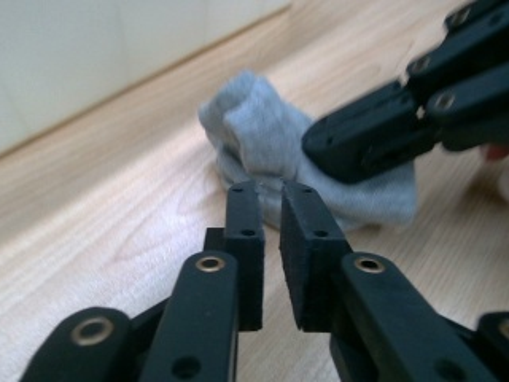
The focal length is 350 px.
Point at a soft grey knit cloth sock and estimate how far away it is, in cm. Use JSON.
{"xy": [255, 124], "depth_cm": 10.2}
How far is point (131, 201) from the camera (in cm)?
14.7
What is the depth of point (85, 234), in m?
0.14
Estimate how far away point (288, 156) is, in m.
0.12
